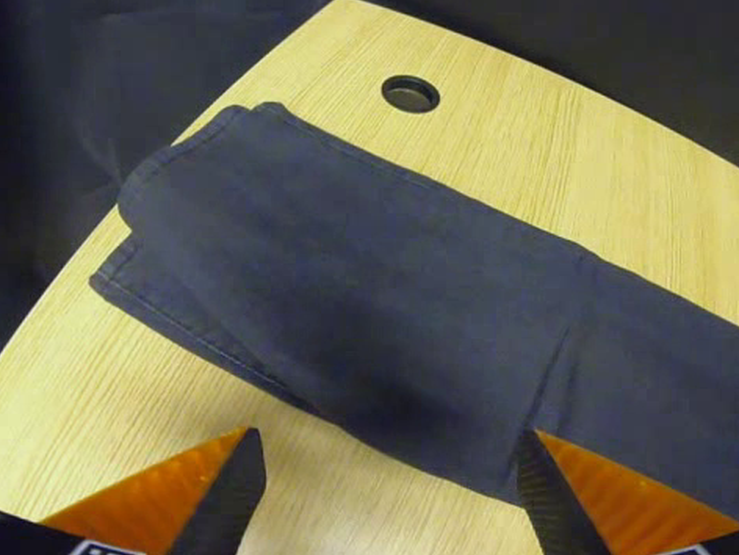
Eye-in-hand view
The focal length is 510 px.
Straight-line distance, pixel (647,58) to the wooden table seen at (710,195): 5.7 inches.
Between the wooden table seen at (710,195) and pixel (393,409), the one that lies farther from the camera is the wooden table seen at (710,195).
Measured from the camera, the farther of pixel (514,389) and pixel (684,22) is pixel (684,22).
